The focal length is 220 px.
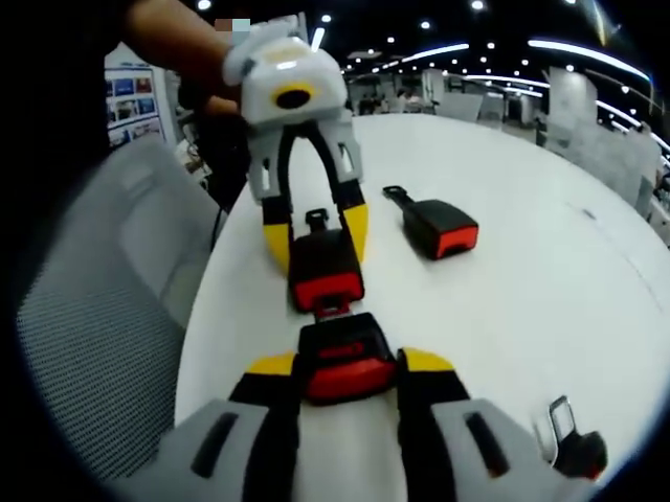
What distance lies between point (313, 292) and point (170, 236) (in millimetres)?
196

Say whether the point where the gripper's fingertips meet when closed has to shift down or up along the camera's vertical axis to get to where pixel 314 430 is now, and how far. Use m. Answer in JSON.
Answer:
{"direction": "down", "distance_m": 0.032}

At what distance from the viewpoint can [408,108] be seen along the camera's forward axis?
159.31 inches

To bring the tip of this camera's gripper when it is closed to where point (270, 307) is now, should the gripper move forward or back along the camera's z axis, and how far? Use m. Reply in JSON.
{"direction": "forward", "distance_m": 0.038}

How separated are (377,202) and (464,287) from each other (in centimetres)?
15.9

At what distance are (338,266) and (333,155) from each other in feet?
0.301

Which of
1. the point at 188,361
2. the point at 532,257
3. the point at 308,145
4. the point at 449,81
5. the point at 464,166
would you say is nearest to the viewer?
the point at 188,361

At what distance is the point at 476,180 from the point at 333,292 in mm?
322

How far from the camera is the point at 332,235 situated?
0.179 m

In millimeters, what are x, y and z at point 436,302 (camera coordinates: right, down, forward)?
(67, 33, 147)

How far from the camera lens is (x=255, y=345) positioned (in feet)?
0.451

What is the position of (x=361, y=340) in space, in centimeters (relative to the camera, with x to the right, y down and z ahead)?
(1.0, 4.4, 11.0)

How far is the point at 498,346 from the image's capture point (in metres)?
0.110

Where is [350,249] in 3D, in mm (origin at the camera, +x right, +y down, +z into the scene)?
(5, -6, 160)

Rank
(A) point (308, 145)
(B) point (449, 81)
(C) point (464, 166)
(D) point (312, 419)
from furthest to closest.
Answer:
(B) point (449, 81) > (A) point (308, 145) > (C) point (464, 166) > (D) point (312, 419)

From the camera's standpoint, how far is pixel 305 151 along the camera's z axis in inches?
22.63

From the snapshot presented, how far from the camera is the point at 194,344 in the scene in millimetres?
139

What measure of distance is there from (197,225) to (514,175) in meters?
0.569

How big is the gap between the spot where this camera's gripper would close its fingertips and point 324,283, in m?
0.050

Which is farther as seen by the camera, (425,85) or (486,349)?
(425,85)

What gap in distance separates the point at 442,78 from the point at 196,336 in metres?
6.144

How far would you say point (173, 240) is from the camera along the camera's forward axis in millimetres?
203

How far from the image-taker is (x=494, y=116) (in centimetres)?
352.7

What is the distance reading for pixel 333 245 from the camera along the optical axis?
0.166 meters

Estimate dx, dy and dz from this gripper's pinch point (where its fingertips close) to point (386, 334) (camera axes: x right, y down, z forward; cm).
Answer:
(2.4, -1.2, 0.9)

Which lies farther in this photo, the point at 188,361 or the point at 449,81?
the point at 449,81
